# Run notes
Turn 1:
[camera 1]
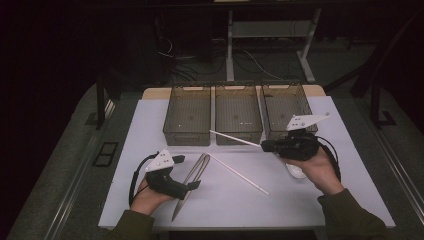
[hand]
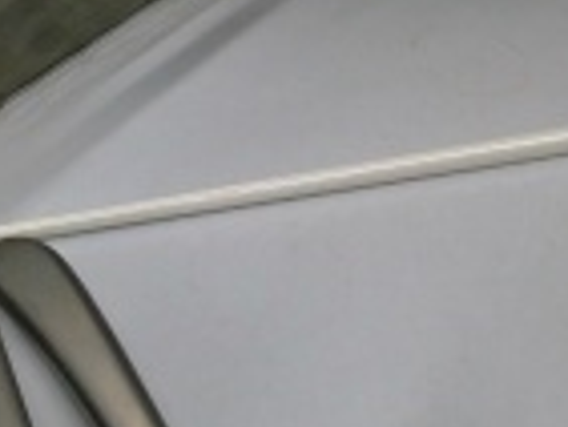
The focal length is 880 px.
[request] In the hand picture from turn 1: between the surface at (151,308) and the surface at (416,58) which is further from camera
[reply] surface at (416,58)
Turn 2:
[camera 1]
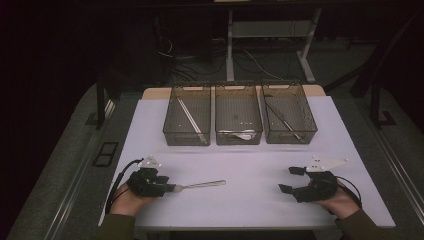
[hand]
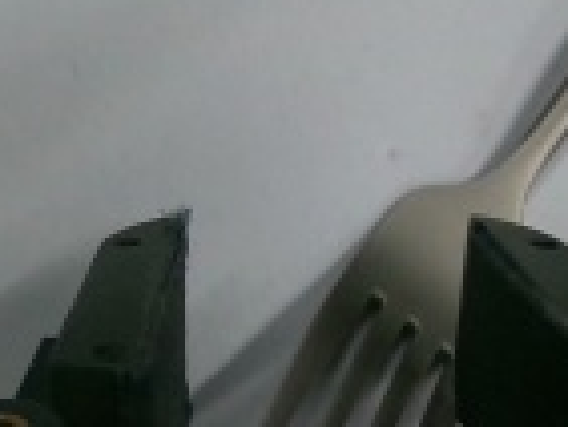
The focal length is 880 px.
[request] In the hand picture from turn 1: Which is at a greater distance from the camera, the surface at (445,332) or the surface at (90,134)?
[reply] surface at (90,134)
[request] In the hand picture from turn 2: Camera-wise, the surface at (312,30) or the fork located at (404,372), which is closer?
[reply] fork located at (404,372)
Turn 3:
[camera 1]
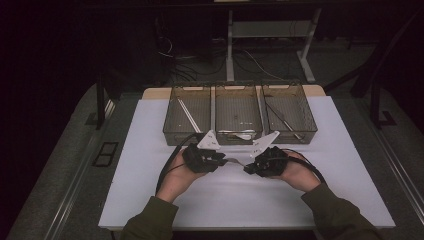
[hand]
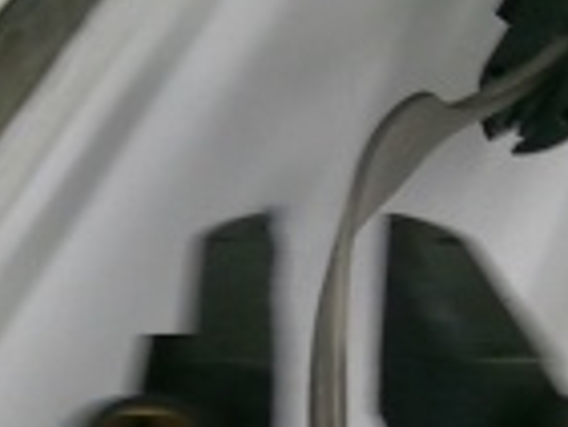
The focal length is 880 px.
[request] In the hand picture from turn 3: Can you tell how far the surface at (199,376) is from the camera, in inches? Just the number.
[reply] 3.0
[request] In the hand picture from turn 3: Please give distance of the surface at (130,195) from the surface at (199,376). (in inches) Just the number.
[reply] 5.8
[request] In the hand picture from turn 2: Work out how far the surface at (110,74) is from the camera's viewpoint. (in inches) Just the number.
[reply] 5.0
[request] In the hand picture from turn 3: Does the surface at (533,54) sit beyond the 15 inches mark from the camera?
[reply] No.
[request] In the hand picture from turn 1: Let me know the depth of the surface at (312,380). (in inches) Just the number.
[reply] 7.6
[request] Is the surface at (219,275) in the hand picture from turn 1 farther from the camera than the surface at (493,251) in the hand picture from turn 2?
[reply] Yes.
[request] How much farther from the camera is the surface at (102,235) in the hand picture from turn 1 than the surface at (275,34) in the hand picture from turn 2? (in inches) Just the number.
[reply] 3.2
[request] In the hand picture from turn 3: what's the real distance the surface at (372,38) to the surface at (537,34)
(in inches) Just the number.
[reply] 3.6
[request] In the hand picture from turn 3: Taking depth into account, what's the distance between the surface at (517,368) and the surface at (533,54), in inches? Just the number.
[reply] 3.6
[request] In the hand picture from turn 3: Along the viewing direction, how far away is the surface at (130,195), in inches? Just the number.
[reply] 8.6
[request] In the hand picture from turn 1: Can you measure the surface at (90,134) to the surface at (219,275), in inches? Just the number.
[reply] 2.4
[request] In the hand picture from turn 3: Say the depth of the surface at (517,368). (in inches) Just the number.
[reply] 3.1
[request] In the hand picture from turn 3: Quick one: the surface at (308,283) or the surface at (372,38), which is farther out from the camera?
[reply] surface at (372,38)
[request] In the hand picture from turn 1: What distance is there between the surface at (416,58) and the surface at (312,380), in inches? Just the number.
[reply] 5.2
